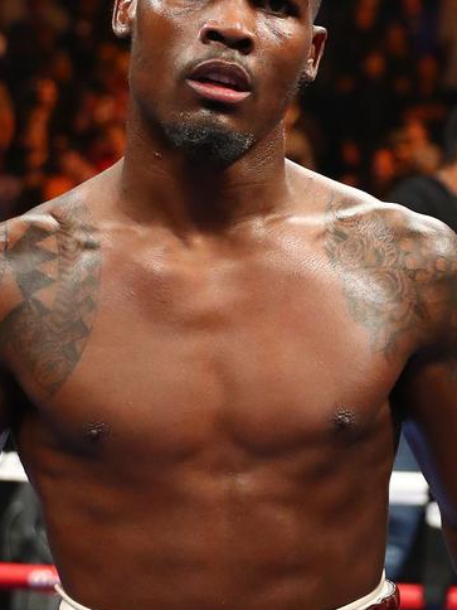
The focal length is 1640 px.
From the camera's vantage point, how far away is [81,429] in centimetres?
148

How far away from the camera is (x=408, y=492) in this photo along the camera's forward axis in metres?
3.31

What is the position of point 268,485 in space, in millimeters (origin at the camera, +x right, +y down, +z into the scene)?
(36, 163, 1468)

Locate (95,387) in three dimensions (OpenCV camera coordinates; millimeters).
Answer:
(-121, 75, 1483)

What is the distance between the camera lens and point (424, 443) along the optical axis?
1603 millimetres

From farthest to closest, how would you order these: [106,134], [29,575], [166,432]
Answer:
[106,134] > [29,575] > [166,432]

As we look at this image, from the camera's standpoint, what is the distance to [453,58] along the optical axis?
8.46 metres

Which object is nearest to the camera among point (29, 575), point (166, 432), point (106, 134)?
point (166, 432)

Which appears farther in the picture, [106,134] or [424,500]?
[106,134]

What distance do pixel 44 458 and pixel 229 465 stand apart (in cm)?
18

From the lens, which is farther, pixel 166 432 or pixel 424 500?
pixel 424 500

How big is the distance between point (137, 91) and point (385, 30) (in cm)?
772

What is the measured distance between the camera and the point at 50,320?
1.52 meters

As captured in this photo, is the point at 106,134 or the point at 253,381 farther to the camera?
the point at 106,134

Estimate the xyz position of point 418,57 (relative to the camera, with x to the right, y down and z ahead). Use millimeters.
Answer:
(1018, -1322, 8856)

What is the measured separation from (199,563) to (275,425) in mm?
142

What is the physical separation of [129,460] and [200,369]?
0.10 m

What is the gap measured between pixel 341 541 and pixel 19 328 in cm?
36

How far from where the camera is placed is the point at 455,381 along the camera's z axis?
157cm

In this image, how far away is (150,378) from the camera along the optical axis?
148cm

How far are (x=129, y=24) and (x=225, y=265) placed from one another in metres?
0.27

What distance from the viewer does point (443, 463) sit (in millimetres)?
1596

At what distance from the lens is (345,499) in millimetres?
1499
